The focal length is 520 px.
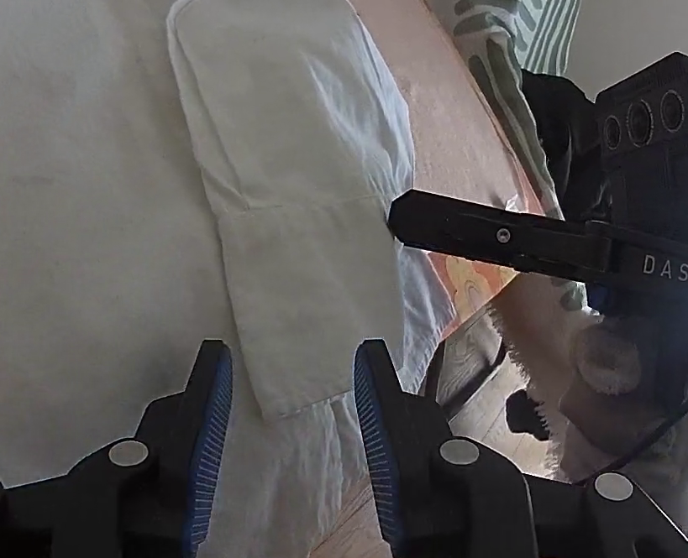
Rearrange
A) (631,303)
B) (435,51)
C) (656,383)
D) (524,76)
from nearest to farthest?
(631,303) → (656,383) → (435,51) → (524,76)

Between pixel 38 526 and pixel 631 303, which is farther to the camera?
pixel 631 303

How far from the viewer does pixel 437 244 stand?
0.18m

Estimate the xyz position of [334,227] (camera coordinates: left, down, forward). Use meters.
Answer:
(0.003, -0.017, 0.172)

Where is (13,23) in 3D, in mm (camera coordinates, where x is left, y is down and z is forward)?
(96, -74, 114)

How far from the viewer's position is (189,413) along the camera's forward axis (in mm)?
91

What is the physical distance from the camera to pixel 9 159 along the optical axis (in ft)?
0.34

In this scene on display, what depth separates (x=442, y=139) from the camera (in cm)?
38.4

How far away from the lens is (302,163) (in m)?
0.17

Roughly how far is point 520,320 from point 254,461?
0.62 meters

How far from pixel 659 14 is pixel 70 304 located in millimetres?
1625

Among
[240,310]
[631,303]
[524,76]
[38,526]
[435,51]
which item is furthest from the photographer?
[524,76]

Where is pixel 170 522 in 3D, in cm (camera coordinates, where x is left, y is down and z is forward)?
(2.5, 3.8, 6.9)

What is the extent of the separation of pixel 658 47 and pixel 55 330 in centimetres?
160.4

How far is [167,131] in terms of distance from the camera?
0.15m

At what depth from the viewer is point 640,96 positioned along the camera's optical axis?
0.590 ft

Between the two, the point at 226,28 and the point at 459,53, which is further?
the point at 459,53

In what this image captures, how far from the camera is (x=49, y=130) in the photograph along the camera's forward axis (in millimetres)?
115

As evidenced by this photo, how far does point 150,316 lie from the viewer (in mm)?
120

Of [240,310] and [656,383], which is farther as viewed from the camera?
[656,383]

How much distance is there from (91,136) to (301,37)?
9.9 cm

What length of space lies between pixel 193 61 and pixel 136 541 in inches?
6.19

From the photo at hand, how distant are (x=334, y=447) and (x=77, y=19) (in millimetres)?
167
